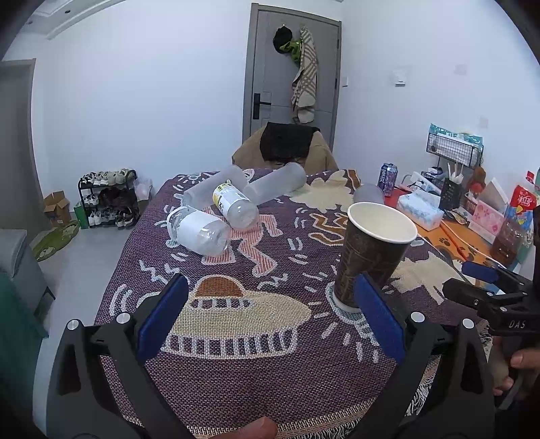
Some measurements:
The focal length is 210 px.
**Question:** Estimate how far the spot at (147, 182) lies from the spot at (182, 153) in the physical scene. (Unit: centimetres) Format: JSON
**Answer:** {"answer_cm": 44.0}

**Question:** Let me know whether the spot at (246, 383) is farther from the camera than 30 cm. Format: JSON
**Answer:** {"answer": false}

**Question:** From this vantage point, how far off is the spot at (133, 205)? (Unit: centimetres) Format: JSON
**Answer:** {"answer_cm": 163.1}

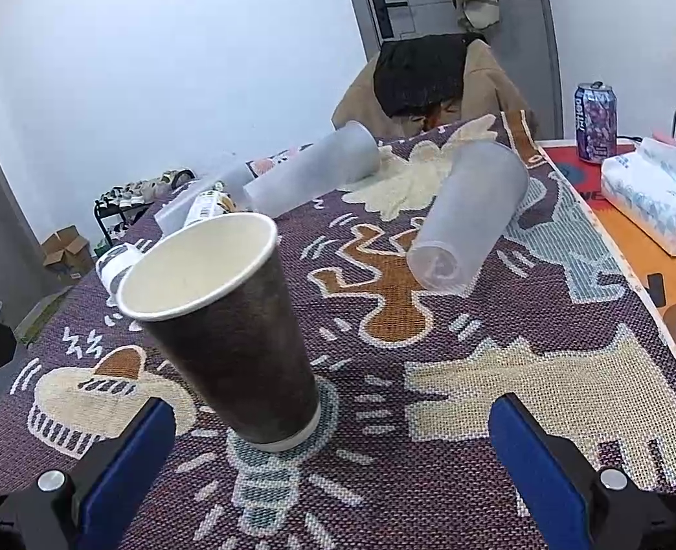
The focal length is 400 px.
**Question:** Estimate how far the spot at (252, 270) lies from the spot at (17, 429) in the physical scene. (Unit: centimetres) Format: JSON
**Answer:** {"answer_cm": 36.7}

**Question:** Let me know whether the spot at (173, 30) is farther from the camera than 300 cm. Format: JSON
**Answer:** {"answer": false}

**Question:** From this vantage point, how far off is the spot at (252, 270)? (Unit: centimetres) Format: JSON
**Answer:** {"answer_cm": 16.8}

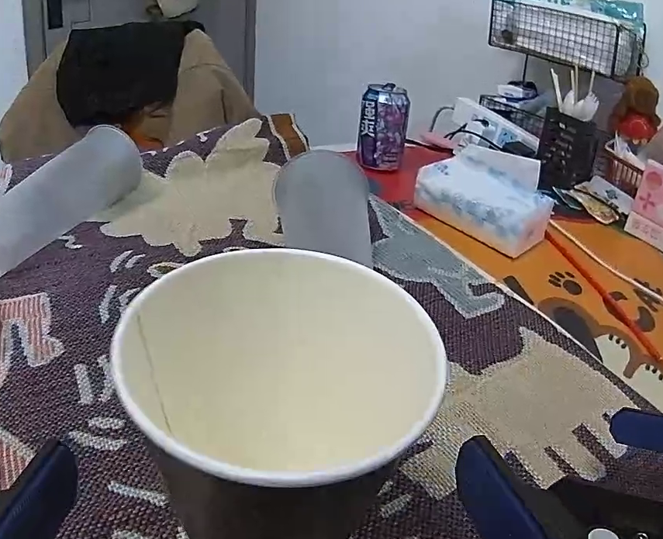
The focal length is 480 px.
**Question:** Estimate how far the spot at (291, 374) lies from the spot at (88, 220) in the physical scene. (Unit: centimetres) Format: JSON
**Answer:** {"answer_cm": 37.5}

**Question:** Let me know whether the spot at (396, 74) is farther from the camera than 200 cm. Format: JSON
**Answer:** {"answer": false}

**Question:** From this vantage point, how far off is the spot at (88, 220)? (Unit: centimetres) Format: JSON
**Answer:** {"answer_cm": 44.5}

